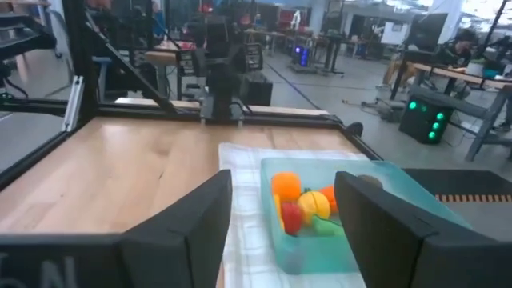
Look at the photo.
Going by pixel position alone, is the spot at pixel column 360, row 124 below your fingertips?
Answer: no
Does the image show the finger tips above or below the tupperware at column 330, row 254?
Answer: above
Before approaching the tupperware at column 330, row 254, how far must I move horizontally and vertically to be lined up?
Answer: right by 3 inches; down by 7 inches
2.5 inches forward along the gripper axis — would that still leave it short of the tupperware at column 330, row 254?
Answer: yes
